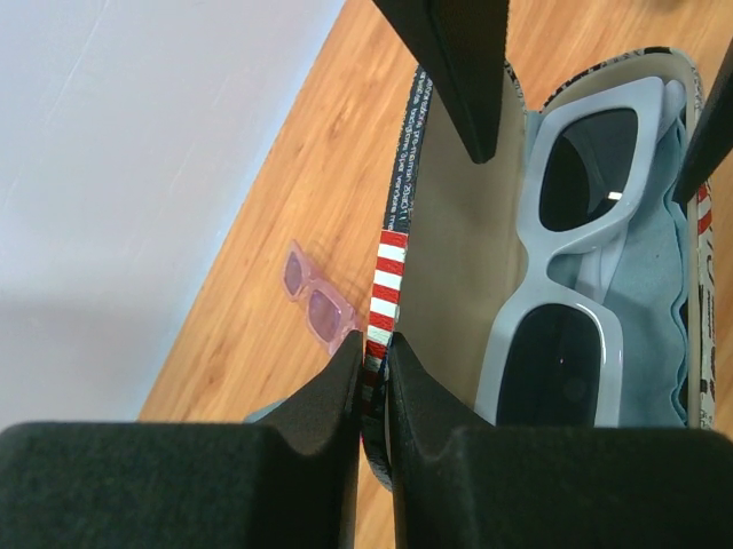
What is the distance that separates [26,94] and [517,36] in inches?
20.28

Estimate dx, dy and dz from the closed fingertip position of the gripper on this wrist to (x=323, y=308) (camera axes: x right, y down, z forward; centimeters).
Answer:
(-3.7, 0.7, 24.9)

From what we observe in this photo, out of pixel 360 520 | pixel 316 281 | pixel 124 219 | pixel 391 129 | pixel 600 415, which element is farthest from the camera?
pixel 124 219

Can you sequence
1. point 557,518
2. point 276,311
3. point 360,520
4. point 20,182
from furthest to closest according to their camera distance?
point 20,182 > point 276,311 > point 360,520 > point 557,518

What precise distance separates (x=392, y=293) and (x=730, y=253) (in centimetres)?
17.6

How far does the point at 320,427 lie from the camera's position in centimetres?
7.8

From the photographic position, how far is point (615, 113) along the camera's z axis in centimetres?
16.3

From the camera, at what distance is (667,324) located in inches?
5.30

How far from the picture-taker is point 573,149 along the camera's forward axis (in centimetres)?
17.4

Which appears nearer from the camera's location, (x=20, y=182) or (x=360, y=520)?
(x=360, y=520)

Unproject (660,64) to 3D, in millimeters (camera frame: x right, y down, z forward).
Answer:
(92, -66, 152)

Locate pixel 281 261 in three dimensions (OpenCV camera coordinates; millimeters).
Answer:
(-91, -14, 534)

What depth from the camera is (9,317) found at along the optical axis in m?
0.594

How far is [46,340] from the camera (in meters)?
0.620

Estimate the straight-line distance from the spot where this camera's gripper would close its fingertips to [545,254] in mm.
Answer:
63

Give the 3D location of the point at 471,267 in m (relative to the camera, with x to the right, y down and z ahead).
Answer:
(0.034, -0.002, 0.161)

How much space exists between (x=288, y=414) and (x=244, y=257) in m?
0.544

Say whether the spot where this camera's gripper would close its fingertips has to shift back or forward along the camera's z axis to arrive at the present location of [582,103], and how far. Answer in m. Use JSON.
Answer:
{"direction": "forward", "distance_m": 0.028}

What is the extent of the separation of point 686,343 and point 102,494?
0.467 feet

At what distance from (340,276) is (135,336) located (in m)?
0.381

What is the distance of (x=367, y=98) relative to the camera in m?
0.526

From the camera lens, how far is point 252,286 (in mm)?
563

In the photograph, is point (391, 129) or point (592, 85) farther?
point (391, 129)

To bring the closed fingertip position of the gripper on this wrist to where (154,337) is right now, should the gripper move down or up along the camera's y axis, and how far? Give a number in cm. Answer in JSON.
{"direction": "down", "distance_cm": 6.8}

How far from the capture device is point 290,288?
17.83 inches

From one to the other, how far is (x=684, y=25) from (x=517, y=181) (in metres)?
0.188

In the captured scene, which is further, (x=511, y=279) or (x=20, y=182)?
(x=20, y=182)
